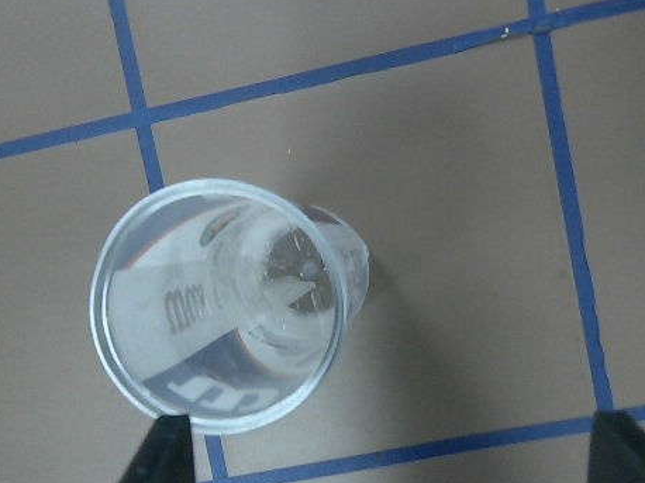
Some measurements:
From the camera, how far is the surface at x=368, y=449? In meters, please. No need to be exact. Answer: 0.40 meters, roughly.
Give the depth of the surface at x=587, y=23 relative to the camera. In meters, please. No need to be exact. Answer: Roughly 0.38 meters.
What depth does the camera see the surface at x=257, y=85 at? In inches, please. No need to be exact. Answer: Somewhere near 16 inches.
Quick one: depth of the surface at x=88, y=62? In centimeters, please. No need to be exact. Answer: It's about 42 centimeters away.
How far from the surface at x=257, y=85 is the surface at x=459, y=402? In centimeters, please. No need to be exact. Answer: ~23 centimeters
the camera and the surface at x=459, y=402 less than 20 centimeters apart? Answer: no
